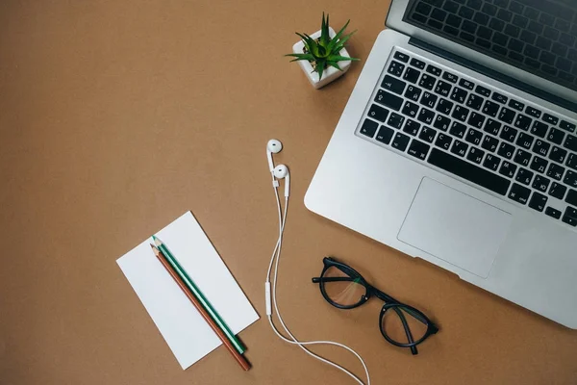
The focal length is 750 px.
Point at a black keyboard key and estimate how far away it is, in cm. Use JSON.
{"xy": [468, 171], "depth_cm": 81.7}
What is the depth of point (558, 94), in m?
0.813
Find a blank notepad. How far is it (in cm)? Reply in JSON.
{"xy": [172, 296], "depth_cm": 85.3}
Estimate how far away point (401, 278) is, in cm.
83.9
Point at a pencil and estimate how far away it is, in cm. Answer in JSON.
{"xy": [201, 309], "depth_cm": 83.7}
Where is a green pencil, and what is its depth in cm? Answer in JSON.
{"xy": [198, 295], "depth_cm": 84.2}
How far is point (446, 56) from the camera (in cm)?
83.0
